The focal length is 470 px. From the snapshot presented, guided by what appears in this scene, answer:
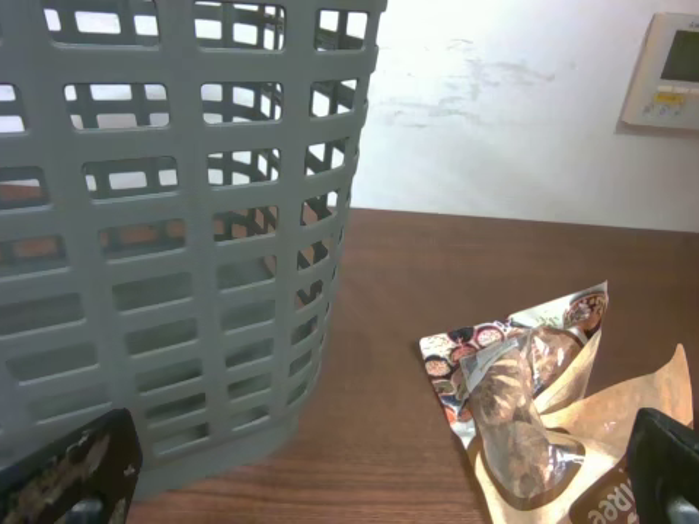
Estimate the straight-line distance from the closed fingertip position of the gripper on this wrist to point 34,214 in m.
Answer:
0.12

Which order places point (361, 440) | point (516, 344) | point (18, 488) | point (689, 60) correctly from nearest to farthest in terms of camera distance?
point (18, 488) < point (361, 440) < point (516, 344) < point (689, 60)

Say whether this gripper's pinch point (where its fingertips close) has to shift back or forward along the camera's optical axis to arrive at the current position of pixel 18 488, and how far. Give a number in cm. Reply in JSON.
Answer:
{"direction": "back", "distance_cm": 2.8}

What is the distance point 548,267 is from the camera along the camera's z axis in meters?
0.52

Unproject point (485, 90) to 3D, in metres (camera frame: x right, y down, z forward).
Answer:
(0.162, -0.203, 0.547)

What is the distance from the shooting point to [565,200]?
610 mm

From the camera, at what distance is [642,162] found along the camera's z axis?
580 mm

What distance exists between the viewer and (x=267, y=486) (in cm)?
27.2

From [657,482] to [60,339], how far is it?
0.575 feet

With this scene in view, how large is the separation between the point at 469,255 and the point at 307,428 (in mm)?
295

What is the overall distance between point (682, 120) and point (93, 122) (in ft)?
2.06

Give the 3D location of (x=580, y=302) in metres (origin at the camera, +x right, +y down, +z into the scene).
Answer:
(0.168, 0.029, 0.330)

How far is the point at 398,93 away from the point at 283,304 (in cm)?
41.8

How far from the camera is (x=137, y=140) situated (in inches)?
5.39

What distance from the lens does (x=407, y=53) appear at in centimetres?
53.0

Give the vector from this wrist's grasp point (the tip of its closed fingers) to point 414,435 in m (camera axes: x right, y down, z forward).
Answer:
(0.035, 0.079, 0.211)

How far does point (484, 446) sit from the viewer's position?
0.29 metres

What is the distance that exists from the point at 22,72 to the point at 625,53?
23.61 inches

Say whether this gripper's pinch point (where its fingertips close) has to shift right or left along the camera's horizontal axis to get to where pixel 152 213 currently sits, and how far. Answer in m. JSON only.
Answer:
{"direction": "left", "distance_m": 0.069}

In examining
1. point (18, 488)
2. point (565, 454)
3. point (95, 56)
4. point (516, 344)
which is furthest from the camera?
point (516, 344)

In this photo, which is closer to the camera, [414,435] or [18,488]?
[18,488]

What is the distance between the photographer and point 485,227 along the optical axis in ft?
1.96

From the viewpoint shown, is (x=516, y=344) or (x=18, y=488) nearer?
(x=18, y=488)

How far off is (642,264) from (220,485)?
0.51 m

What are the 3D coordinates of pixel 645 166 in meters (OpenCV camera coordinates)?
(0.387, -0.125, 0.583)

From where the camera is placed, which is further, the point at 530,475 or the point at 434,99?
the point at 434,99

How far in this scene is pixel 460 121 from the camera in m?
0.56
